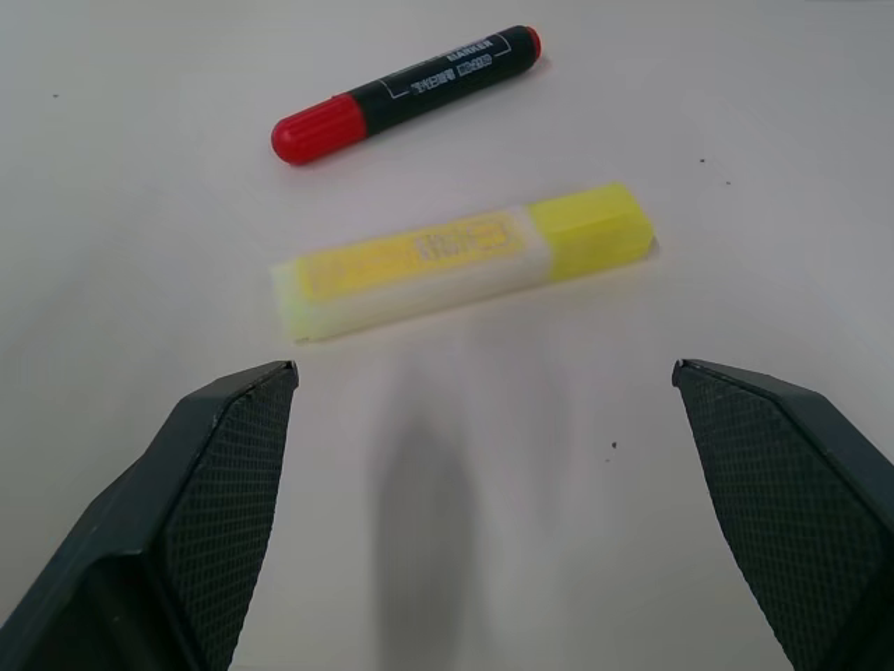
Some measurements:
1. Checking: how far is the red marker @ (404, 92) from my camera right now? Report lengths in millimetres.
192 mm.
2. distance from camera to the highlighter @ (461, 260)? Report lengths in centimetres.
15.3 cm.
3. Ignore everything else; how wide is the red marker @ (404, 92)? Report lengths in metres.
0.016 m.
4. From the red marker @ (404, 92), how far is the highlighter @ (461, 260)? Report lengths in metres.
0.077 m.
